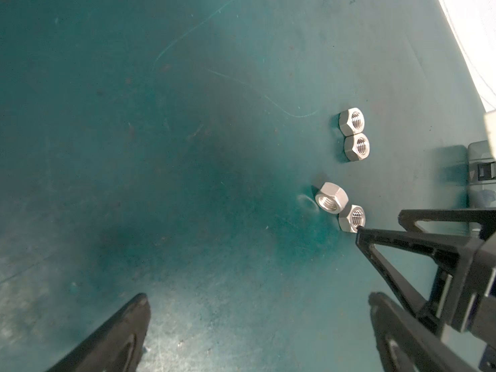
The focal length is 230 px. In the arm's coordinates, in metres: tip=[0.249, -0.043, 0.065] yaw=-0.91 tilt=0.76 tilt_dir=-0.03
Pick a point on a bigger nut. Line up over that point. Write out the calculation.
Bigger nut: pixel (330, 198)
Going straight down, the gripper lands at: (209, 275)
Gap right in the image ~ 0.092 m
Gap up in the image ~ 0.046 m
Image right, in the arm's axes = (cos(yaw), sin(yaw)) = (cos(-0.91), sin(-0.91)) = (0.614, -0.790)
Image up, in the arm's axes = (-sin(yaw), cos(yaw)) = (0.790, 0.614)
Move = gap right * image right + gap up * image up = 0.092 * (0.614, -0.790) + 0.046 * (0.790, 0.614) = (0.093, -0.044) m
Target = tip + move = (0.249, -0.043) + (0.093, -0.044) = (0.342, -0.087) m
Distance to move = sqrt(0.093**2 + (-0.044)**2) = 0.103 m
Lined up before the move (within 0.02 m)? 0.103 >= 0.02, so no
